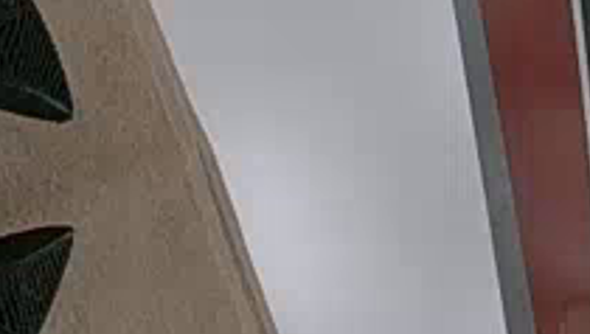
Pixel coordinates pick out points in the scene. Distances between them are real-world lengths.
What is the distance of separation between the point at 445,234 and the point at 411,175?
0.072 meters

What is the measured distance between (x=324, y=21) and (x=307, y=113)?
60 mm

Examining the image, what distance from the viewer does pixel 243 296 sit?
35.3cm

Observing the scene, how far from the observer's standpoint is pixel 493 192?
2.328m

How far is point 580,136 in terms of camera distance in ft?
9.734

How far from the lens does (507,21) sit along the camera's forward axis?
2.331 m

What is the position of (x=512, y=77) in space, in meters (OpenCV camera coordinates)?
(0.841, -0.348, 2.387)

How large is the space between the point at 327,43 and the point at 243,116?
0.084m

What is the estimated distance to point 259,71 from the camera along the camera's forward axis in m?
0.350

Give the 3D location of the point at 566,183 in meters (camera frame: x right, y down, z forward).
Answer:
(1.268, 0.080, 2.886)

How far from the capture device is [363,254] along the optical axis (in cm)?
42.8

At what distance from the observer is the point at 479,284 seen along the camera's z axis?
0.546 m

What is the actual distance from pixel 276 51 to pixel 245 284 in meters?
0.138

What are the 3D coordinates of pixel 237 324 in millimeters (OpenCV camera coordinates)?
(-34, 92, 352)

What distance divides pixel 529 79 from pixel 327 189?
233.1cm

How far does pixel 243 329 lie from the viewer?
0.355m

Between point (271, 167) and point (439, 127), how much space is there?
0.181 metres

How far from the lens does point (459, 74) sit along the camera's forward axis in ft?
1.633
